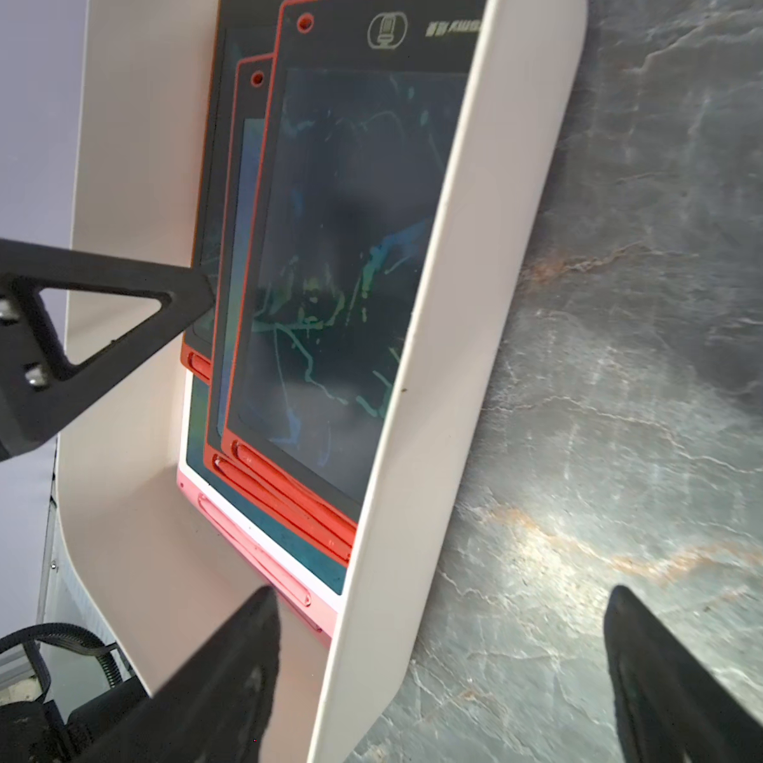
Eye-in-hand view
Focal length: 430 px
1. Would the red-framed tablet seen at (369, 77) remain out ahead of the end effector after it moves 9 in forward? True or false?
False.
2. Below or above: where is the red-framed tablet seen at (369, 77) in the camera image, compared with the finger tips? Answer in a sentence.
The red-framed tablet seen at (369, 77) appears above the finger tips in the camera image.
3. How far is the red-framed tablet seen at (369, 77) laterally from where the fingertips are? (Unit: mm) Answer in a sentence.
Measured left/right from the fingertips, the red-framed tablet seen at (369, 77) sits 31 mm to the left.
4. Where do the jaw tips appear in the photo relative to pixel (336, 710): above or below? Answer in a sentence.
The jaw tips appear above pixel (336, 710) in the photo.
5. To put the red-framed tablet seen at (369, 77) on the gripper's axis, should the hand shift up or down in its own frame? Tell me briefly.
Go up.
